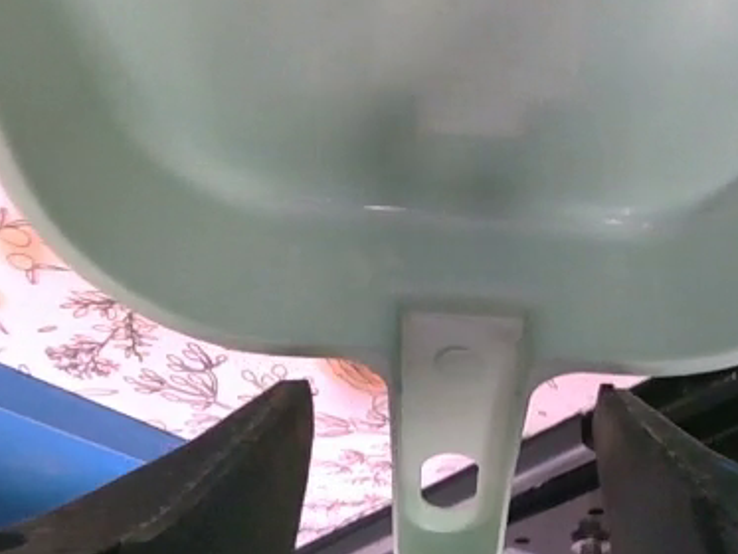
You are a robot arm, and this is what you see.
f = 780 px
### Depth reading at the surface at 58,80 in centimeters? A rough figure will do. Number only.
13

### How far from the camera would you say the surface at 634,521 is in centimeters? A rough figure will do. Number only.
11

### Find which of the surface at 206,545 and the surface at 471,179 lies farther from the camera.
surface at 471,179

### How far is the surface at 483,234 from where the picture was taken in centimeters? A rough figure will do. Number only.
16

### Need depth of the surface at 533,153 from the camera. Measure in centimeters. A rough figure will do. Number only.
14

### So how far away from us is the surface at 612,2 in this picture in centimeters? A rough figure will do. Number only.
12

